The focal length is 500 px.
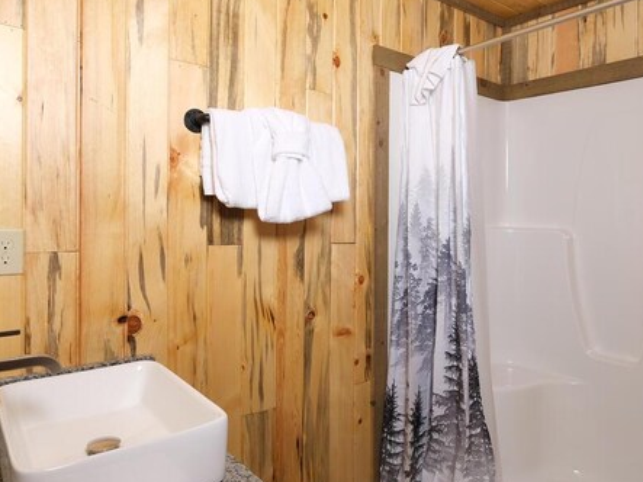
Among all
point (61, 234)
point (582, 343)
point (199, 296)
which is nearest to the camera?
point (61, 234)

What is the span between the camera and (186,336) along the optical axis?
153cm

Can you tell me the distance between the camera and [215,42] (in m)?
1.57

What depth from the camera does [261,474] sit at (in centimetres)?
170

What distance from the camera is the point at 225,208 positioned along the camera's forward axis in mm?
1612

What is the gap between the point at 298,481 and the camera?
1.79 m

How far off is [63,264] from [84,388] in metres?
0.35

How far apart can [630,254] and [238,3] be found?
5.98 ft

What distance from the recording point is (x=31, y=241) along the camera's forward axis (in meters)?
1.26

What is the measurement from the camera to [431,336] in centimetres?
189

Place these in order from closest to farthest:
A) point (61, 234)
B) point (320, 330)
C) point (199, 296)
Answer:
point (61, 234) < point (199, 296) < point (320, 330)

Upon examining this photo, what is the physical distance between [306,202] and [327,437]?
2.94 ft

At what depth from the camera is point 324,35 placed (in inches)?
72.2

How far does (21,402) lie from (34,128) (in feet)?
2.18

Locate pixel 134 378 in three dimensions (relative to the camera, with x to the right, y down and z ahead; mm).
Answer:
(-460, 337, 1222)

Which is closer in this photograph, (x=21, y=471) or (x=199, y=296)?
(x=21, y=471)

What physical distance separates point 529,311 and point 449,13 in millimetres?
1438

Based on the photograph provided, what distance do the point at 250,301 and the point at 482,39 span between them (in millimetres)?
1751

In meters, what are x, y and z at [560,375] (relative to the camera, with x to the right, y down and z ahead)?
(1.08, 0.61, 2.28)

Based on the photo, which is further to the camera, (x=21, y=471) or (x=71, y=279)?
(x=71, y=279)

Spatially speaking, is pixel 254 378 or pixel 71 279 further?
pixel 254 378

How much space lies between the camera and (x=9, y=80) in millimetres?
1228

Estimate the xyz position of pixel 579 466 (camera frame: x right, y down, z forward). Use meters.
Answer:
(1.10, 0.96, 2.13)
